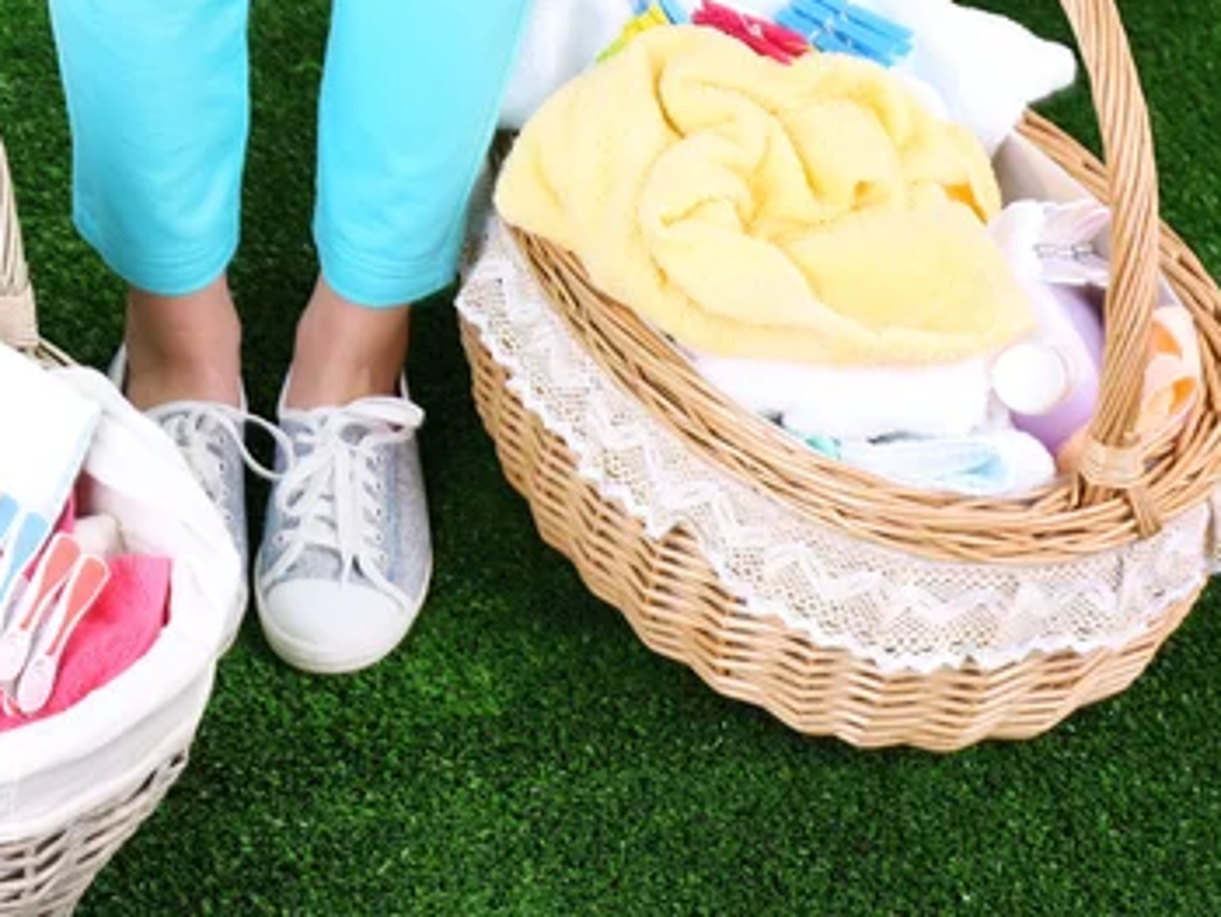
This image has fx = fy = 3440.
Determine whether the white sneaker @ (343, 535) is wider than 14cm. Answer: no
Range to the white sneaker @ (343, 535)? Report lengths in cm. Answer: The estimated depth of the white sneaker @ (343, 535) from the camera is 189.4cm.
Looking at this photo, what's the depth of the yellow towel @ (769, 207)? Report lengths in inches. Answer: In camera coordinates, the yellow towel @ (769, 207) has a depth of 69.5in.
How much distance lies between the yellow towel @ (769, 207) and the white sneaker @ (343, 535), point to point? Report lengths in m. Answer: The yellow towel @ (769, 207) and the white sneaker @ (343, 535) are 0.305m apart.
